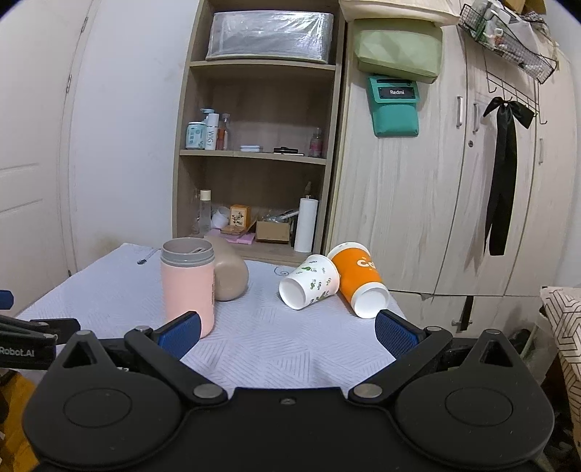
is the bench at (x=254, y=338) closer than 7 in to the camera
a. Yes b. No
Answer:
b
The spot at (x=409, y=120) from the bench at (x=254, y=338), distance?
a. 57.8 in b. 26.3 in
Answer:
b
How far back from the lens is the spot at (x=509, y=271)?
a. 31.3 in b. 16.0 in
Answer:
a
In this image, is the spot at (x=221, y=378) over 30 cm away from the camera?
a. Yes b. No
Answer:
b
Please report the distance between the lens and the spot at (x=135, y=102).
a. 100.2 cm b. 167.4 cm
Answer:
a
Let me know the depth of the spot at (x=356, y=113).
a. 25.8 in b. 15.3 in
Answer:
a
